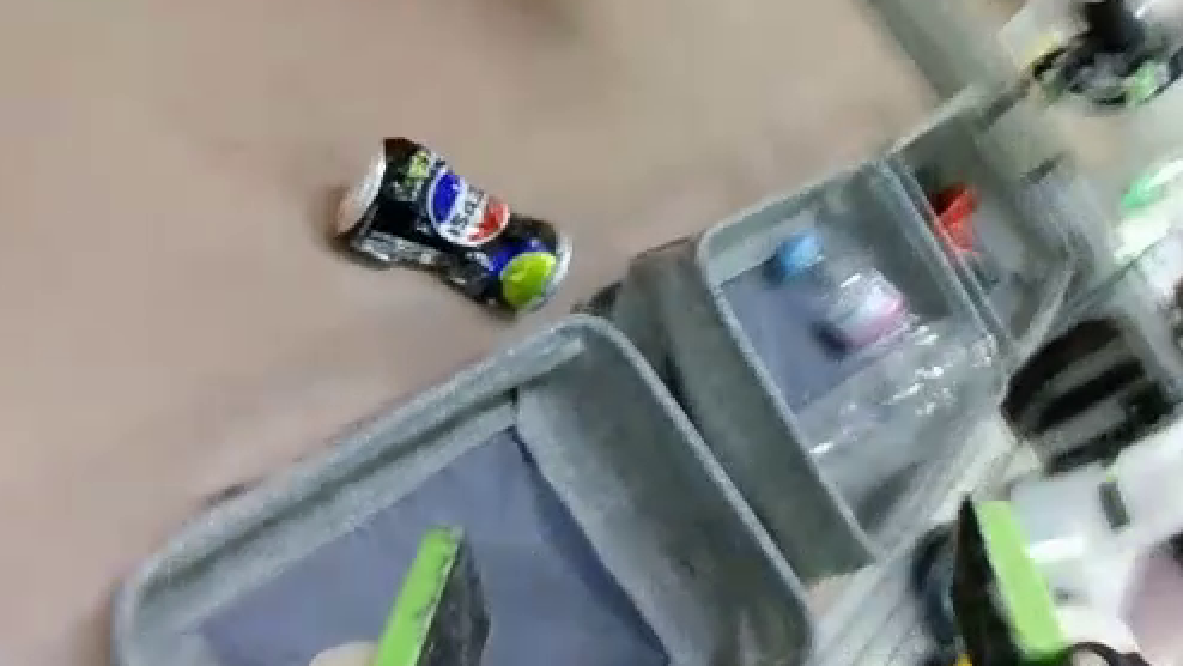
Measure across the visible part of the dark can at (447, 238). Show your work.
Actual span ≈ 12.5 cm
Edges: (358, 183), (545, 300)
Span in the image = √((545 - 358)² + (300 - 183)²) = 221 px
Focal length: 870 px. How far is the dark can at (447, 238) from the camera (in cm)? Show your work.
Depth = focal length × actual span / span in the image = 870 × 12.5 / 221 = 49.2 cm
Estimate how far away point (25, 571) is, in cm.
31.7
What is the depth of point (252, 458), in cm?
40.1
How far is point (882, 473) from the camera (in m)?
0.531
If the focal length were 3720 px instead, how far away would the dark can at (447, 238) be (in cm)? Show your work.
Depth = focal length × actual span / span in the image = 3720 × 12.5 / 221 = 210.4 cm
